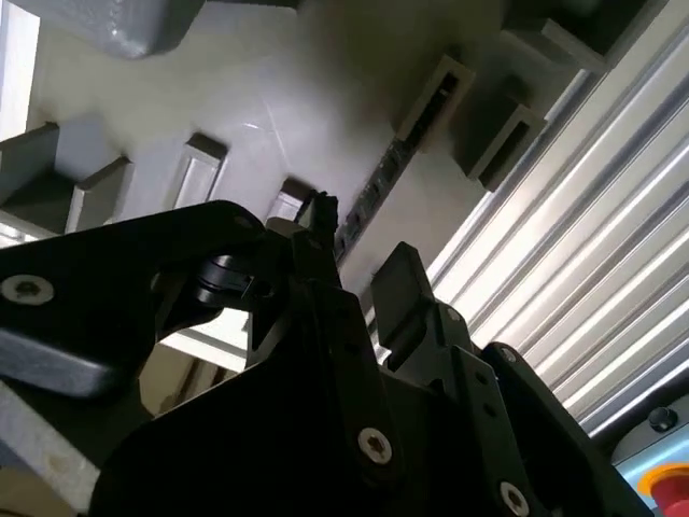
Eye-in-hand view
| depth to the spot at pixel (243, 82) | 18.4 cm |
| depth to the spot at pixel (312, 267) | 10.6 cm |
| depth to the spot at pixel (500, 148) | 17.9 cm |
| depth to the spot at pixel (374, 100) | 18.7 cm |
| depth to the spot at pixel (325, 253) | 11.5 cm |
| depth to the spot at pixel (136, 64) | 18.1 cm |
